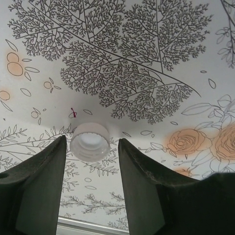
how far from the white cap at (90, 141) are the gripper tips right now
2mm
